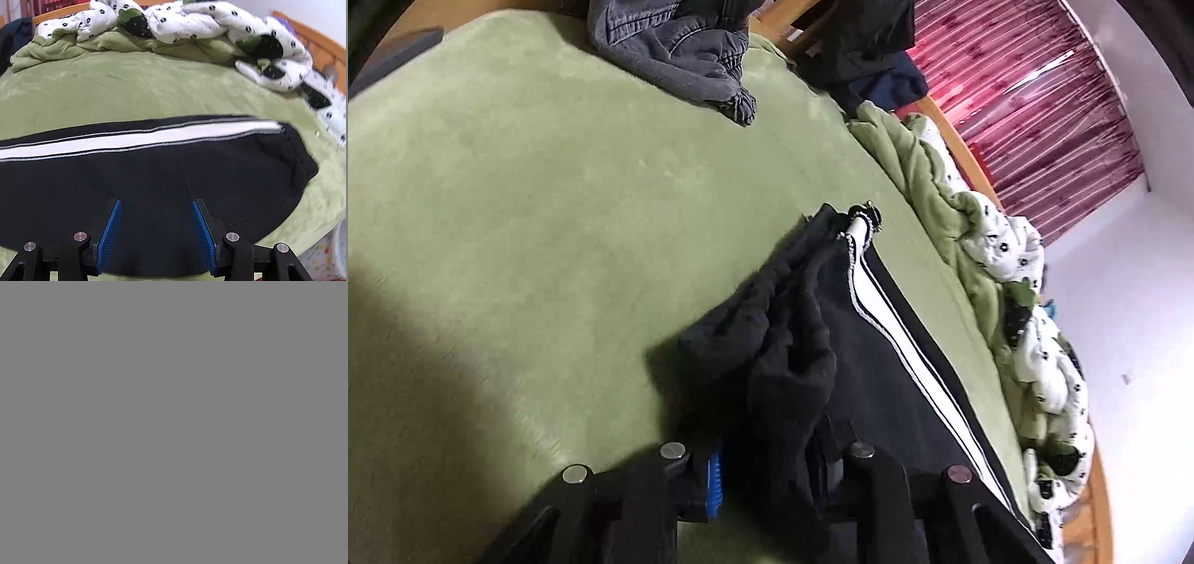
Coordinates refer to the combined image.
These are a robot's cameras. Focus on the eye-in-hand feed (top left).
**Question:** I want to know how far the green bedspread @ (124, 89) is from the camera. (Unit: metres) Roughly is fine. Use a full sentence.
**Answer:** From the lens, the green bedspread @ (124, 89) is about 0.46 metres away.

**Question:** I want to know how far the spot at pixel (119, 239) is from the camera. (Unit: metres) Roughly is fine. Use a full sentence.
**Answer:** From the lens, the spot at pixel (119, 239) is about 0.20 metres away.

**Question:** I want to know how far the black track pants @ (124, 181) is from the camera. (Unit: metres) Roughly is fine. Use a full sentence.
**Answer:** From the lens, the black track pants @ (124, 181) is about 0.26 metres away.

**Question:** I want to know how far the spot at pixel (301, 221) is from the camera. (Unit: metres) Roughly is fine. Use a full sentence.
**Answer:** From the lens, the spot at pixel (301, 221) is about 0.24 metres away.

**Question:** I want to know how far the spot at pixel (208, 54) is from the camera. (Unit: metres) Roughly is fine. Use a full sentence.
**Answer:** From the lens, the spot at pixel (208, 54) is about 0.67 metres away.

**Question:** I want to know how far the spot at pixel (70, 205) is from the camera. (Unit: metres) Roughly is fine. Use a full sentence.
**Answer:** From the lens, the spot at pixel (70, 205) is about 0.22 metres away.

